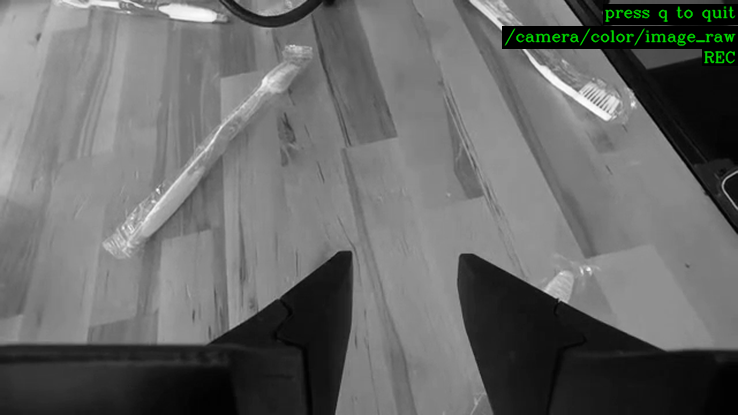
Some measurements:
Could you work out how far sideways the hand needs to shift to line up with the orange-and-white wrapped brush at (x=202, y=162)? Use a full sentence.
The horizontal offset in the image from the tool tip to the orange-and-white wrapped brush at (x=202, y=162) is 0.134 m to the left.

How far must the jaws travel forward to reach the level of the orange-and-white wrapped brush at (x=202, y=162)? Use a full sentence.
The approach-axis offset between the TCP and the orange-and-white wrapped brush at (x=202, y=162) is 0.169 m.

